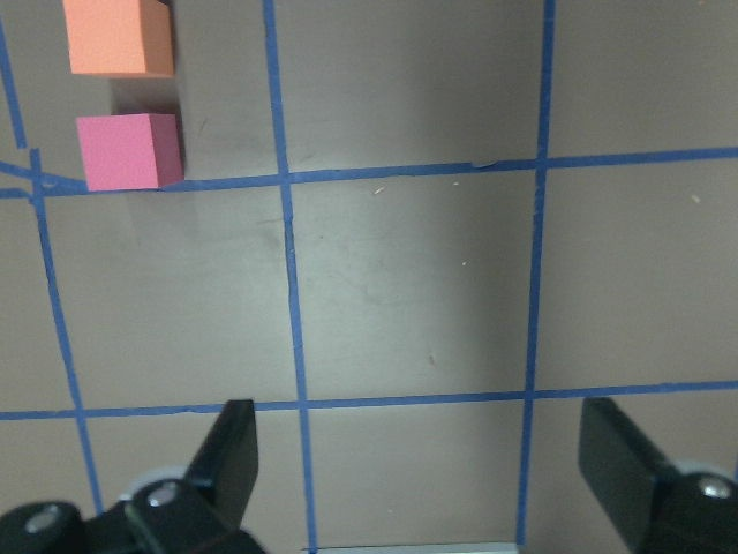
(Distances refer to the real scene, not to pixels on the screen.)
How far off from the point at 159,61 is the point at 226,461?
42.2cm

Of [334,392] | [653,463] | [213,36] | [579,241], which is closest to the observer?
[653,463]

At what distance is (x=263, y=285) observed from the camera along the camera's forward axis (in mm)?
519

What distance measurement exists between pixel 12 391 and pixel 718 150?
0.728 metres

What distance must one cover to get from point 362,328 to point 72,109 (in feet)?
1.088

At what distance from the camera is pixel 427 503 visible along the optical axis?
57.9 centimetres

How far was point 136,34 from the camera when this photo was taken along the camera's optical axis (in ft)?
1.354

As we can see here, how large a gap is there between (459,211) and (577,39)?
7.00 inches

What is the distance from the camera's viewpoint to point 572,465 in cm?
56.7

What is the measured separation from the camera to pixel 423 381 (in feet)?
1.786

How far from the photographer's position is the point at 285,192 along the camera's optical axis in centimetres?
49.7

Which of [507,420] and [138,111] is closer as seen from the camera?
[138,111]

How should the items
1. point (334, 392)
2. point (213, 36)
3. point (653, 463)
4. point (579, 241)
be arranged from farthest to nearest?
point (334, 392) → point (579, 241) → point (213, 36) → point (653, 463)

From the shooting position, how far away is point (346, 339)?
1.750 ft

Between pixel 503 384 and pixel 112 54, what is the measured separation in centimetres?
45.8

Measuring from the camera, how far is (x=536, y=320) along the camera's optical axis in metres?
0.528

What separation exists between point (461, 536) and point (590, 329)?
0.268 metres

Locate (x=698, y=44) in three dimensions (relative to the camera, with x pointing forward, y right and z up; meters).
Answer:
(0.468, 0.287, 0.206)

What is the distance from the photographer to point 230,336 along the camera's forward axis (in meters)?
0.532

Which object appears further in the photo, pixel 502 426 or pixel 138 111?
pixel 502 426

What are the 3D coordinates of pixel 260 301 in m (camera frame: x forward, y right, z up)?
(0.524, -0.110, -0.022)

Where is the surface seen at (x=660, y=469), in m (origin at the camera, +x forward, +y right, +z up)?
(0.106, 0.057, -0.038)

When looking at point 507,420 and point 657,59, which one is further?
point 507,420
